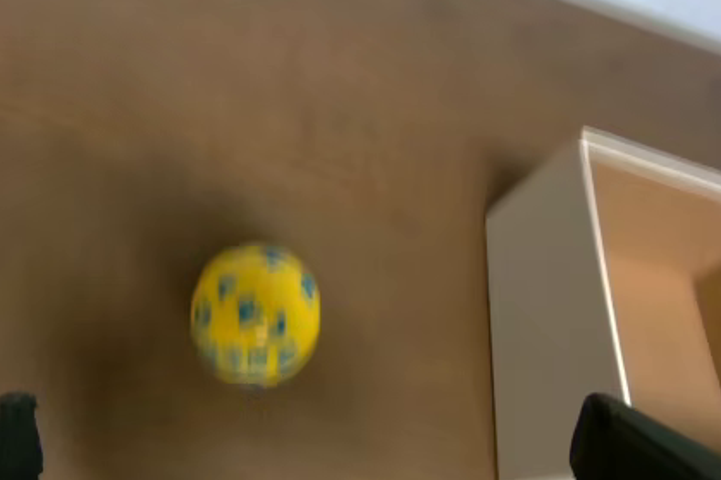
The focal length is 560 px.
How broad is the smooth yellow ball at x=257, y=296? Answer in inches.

2.3 in

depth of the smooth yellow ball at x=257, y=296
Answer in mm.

256 mm

